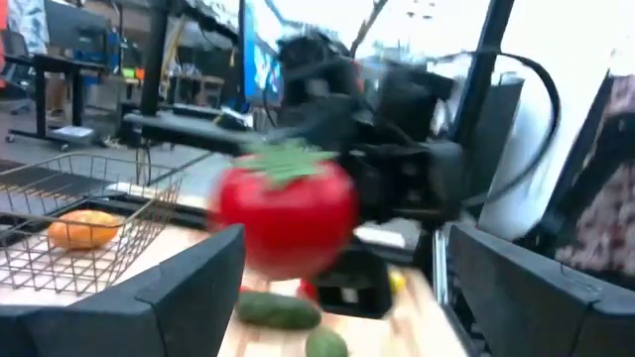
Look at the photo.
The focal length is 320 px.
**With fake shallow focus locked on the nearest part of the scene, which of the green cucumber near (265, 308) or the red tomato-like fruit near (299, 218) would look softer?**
the green cucumber

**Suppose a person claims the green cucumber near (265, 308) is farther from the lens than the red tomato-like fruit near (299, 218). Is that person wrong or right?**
right

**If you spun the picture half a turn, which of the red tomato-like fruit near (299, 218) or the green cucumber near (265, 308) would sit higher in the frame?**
the green cucumber

